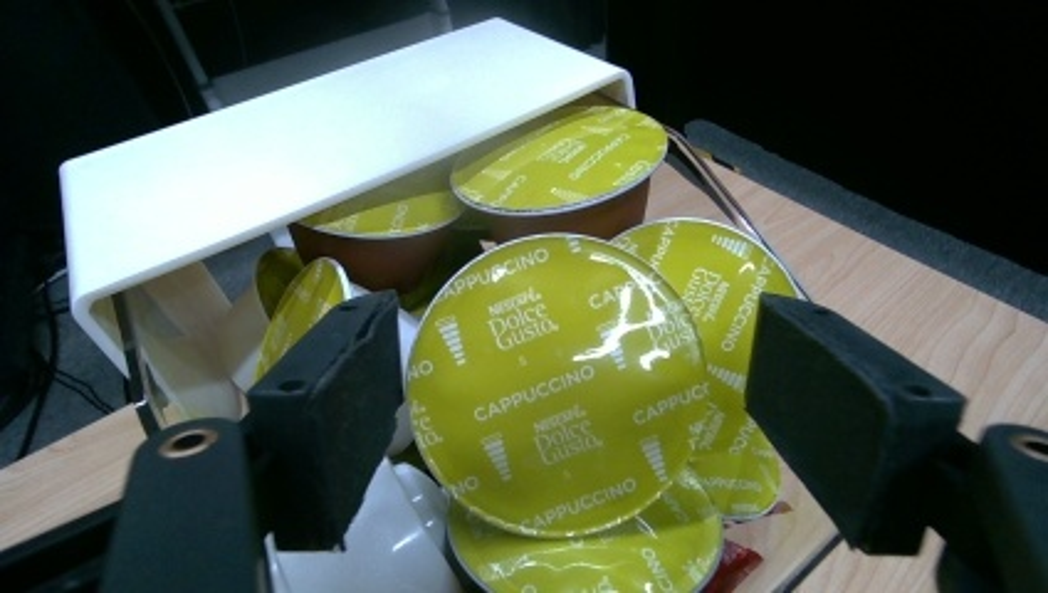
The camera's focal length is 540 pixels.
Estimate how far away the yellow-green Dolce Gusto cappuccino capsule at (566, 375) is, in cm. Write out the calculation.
Real span ≈ 5.1 cm
Edges: (450, 492), (661, 280)
Span in pixels = √((661 − 450)² + (492 − 280)²) = 299 px
Distance from the camera = focal length × real span / span in pixels = 540 × 5.1 / 299 = 9.2 cm
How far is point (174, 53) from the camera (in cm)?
148.9
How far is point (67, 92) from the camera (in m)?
1.200
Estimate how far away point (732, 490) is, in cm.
12.9
